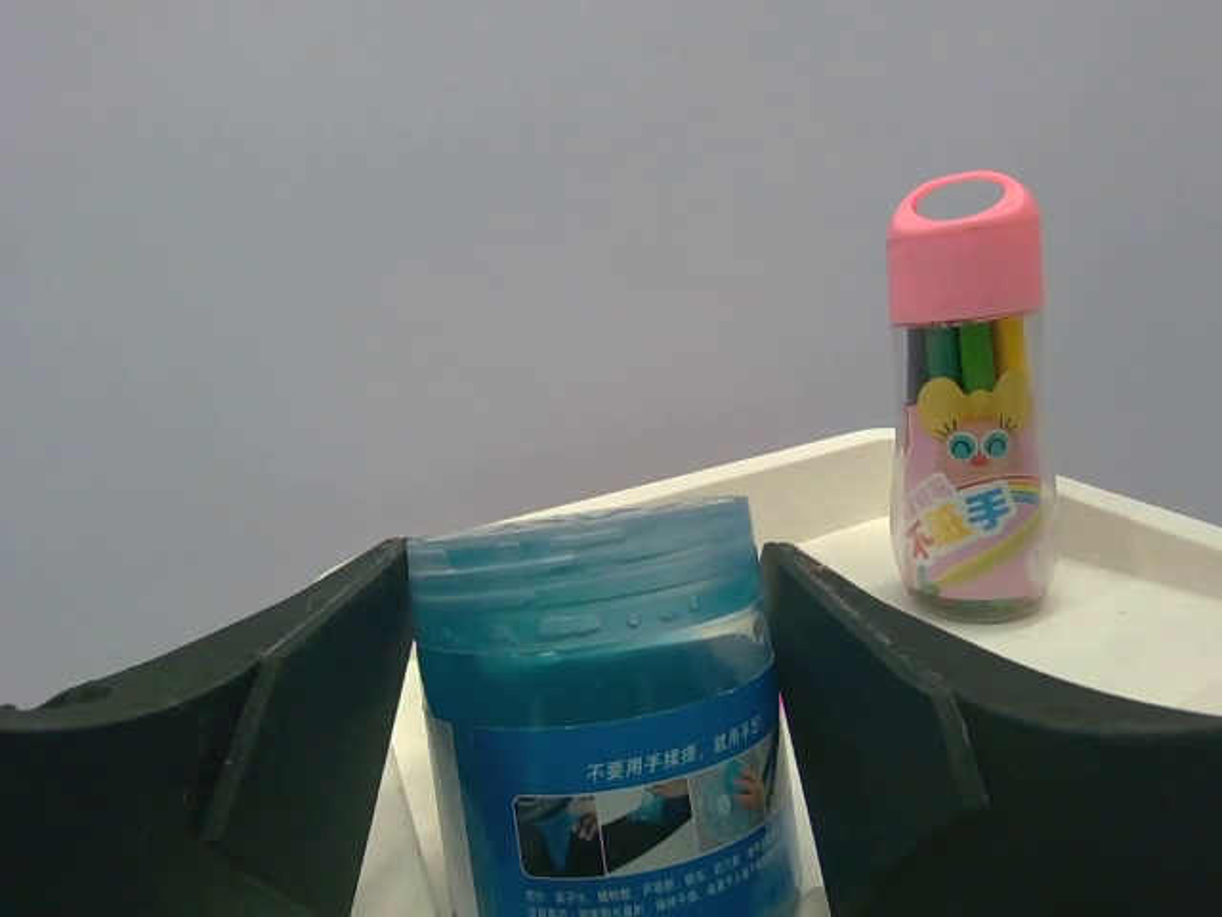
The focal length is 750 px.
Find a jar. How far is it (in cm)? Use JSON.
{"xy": [596, 650], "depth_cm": 10.3}
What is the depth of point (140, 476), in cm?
25.5
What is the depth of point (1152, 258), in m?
0.424
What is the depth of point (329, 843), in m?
0.101
